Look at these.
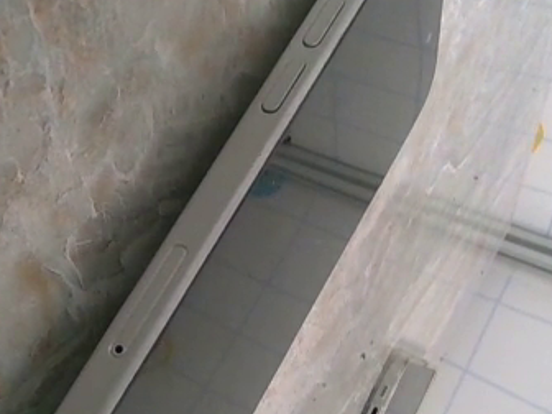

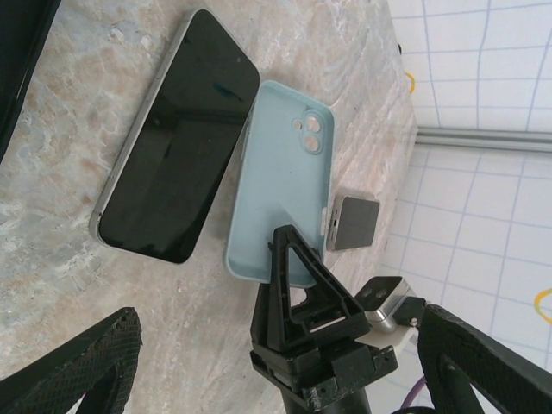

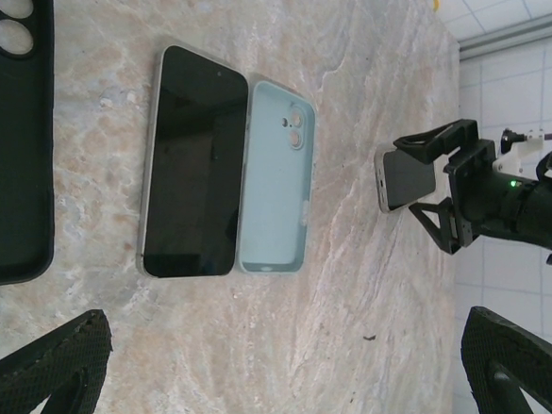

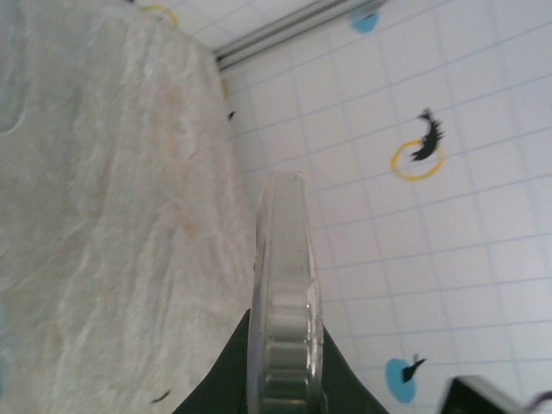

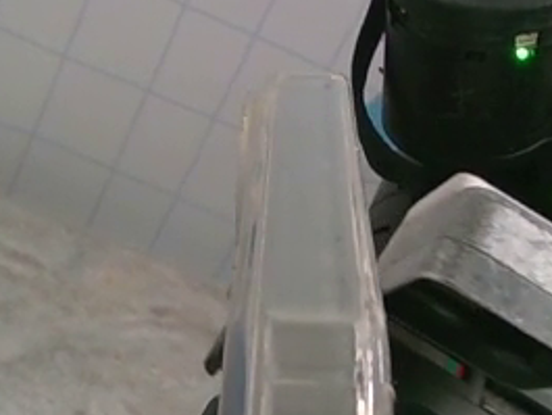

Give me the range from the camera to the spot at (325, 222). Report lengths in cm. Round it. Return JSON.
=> {"result_cm": 8}
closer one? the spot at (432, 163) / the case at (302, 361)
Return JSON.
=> {"result": "case at (302, 361)"}
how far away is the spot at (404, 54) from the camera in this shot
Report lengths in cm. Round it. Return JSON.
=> {"result_cm": 24}
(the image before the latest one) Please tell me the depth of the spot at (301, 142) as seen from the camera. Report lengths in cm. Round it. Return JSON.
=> {"result_cm": 64}
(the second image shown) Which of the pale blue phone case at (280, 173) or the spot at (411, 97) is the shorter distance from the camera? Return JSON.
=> {"result": "pale blue phone case at (280, 173)"}
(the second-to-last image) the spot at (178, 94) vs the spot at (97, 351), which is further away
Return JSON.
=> {"result": "spot at (178, 94)"}
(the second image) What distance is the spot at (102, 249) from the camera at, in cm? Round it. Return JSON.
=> {"result_cm": 18}
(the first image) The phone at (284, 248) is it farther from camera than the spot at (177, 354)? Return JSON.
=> {"result": true}
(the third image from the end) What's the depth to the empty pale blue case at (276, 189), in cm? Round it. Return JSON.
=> {"result_cm": 31}
